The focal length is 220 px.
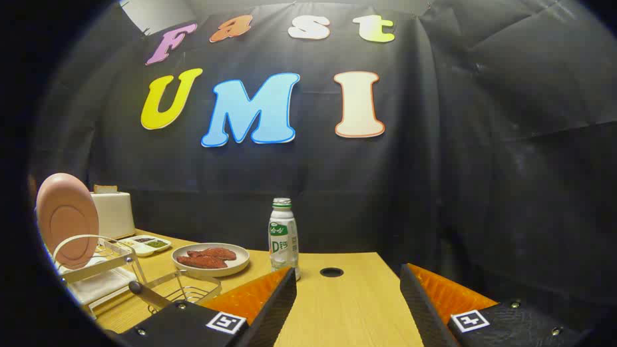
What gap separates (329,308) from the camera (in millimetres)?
257

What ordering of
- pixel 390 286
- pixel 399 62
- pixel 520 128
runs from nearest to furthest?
pixel 390 286
pixel 520 128
pixel 399 62

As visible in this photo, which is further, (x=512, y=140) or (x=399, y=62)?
(x=399, y=62)

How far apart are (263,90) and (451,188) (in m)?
0.718

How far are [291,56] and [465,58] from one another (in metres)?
0.617

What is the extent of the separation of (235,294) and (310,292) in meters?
0.261

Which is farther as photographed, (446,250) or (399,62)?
(399,62)

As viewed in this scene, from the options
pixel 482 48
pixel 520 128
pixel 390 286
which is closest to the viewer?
pixel 390 286

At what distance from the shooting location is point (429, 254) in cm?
57.2

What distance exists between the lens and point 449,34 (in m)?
0.517

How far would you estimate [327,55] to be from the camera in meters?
0.699

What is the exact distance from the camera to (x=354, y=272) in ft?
1.284

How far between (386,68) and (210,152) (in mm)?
700

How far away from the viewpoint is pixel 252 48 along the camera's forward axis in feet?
2.403

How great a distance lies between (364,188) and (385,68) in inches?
19.97

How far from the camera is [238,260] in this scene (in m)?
0.461

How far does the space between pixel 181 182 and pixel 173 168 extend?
71mm

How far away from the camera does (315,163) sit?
2.193ft

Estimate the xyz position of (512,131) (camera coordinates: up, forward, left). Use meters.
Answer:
(0.137, 0.367, -0.509)

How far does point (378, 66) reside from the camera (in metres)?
0.676

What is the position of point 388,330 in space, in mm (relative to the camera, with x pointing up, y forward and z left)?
(-214, 180, -82)

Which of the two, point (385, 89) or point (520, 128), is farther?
point (385, 89)

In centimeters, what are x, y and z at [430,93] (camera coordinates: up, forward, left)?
(32.2, 61.2, -39.6)
